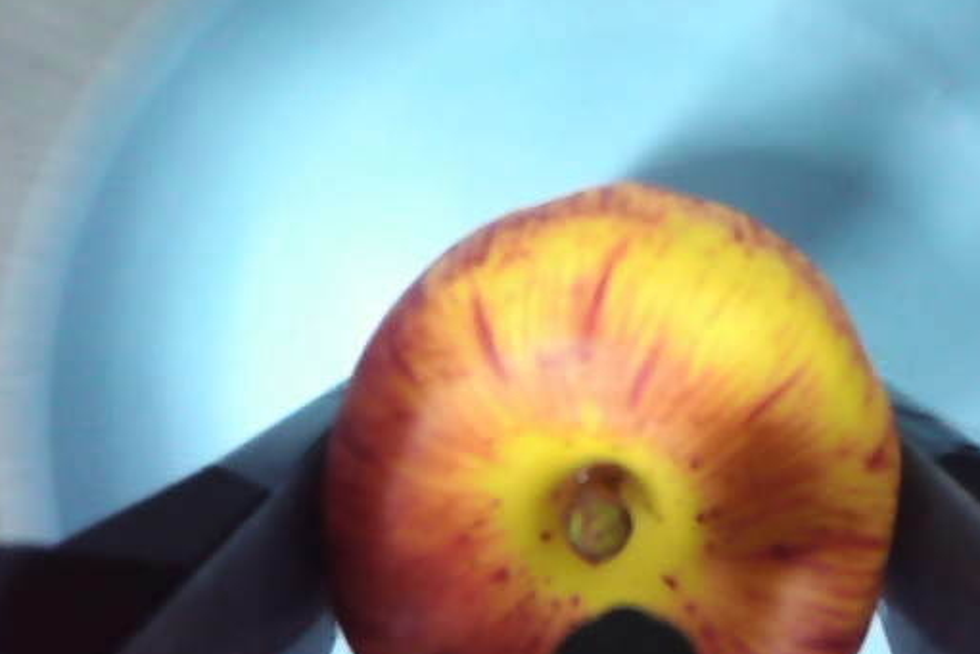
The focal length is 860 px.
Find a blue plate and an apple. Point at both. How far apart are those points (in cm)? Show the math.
Blue plate: at (501, 16), depth ~ 16.4 cm
Apple: at (620, 405), depth ~ 8.6 cm
Offset in the image plane ~ 6.1 cm
Depth offset = 16.4 - 8.6 = 7.8 cm
Distance = sqrt(offset in the image plane**2 + depth offset**2) = sqrt(6.1**2 + 7.8**2) = 9.9 cm
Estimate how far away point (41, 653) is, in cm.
5.9
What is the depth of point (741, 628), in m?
0.09
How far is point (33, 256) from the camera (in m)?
0.18
